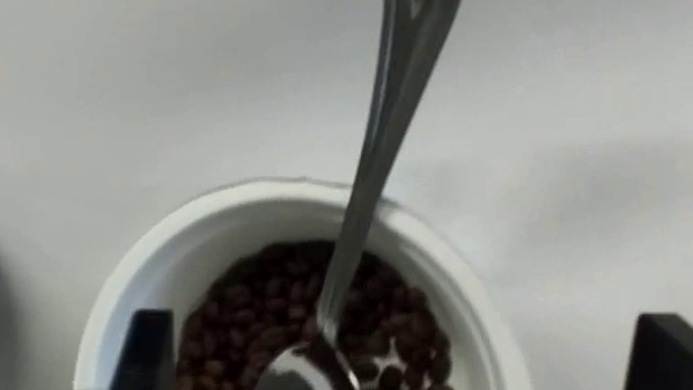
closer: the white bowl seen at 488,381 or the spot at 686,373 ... spot at 686,373
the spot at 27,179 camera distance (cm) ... 36
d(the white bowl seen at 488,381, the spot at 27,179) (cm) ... 21
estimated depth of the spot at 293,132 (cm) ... 33
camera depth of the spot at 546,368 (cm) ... 31
